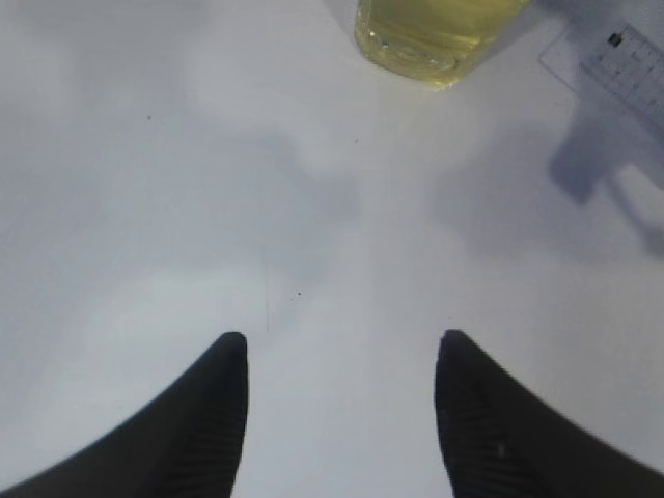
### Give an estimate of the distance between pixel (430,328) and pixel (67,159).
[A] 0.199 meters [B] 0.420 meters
[A]

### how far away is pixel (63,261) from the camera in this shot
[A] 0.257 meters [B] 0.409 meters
[A]

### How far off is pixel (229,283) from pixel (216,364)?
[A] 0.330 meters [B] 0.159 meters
[B]

